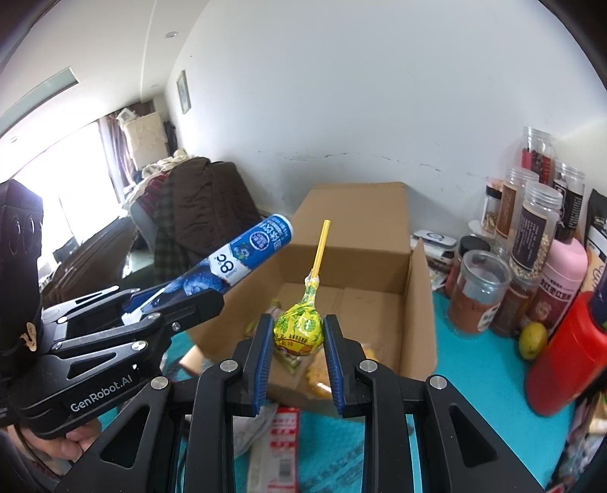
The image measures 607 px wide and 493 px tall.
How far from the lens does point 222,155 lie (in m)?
1.288

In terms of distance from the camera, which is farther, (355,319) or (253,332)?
(355,319)

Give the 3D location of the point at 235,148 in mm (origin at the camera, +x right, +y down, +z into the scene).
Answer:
(-338, -582, 1106)

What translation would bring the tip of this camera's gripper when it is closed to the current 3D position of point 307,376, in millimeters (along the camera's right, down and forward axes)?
(8, 106, 130)

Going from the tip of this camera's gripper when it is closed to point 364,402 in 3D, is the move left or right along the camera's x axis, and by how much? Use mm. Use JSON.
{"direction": "right", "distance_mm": 20}

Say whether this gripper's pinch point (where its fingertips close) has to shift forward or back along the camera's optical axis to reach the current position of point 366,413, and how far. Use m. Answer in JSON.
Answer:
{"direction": "back", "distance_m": 0.065}

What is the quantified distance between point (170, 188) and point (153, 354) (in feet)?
2.598

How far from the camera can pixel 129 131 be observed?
6.269 ft

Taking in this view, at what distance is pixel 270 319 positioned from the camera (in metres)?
0.111

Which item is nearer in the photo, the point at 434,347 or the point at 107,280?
the point at 434,347

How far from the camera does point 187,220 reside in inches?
28.65

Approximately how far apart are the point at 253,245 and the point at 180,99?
2201mm

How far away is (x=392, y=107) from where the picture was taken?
40.7 centimetres

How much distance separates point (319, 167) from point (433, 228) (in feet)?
1.293

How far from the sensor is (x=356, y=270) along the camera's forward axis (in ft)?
1.248

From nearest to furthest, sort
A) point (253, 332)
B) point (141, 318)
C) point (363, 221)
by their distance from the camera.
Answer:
point (141, 318) < point (253, 332) < point (363, 221)

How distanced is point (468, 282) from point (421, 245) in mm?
83

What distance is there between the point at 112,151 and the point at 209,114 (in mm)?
2244

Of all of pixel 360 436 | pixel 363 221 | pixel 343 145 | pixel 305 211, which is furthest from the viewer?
pixel 343 145

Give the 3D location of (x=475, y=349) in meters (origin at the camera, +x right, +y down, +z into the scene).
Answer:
(0.258, 0.132, 0.250)

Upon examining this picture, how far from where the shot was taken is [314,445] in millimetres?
197

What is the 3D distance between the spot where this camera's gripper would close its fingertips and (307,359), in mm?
183

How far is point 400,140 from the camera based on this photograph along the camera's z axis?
438 millimetres

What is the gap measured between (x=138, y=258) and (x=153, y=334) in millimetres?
1706

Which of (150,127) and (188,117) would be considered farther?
(150,127)

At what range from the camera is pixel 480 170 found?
32.0cm

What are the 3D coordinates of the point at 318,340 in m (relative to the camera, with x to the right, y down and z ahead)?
(0.009, 0.040, 0.109)
